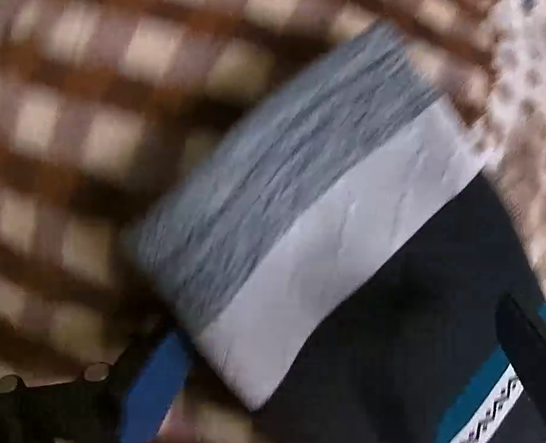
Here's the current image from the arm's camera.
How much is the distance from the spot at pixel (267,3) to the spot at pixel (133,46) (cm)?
5.8

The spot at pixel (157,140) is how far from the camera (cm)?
12.6

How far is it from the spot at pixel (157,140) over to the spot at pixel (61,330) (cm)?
8.1

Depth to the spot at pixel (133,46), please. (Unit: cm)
12.1

